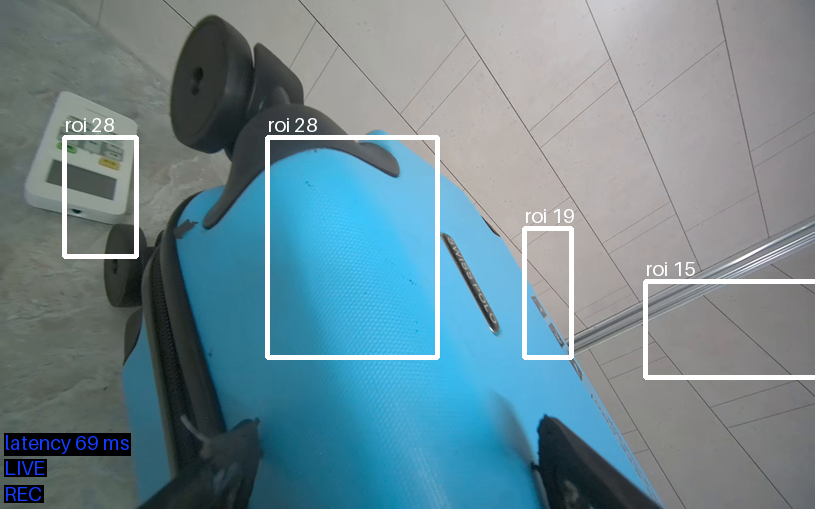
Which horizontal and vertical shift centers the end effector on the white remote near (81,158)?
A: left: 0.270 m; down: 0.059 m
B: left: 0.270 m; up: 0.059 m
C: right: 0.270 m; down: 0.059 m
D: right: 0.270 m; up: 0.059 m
B
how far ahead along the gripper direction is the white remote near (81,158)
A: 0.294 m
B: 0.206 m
B
